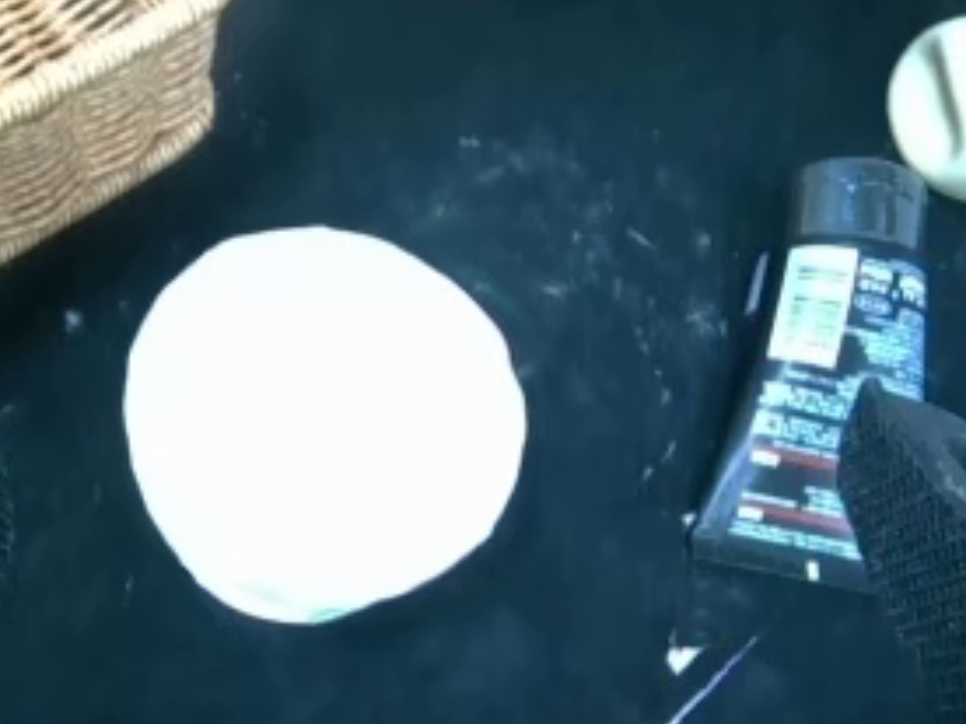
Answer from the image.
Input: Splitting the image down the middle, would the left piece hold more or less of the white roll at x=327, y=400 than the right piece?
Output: more
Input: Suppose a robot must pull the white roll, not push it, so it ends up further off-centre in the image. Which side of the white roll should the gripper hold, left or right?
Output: left
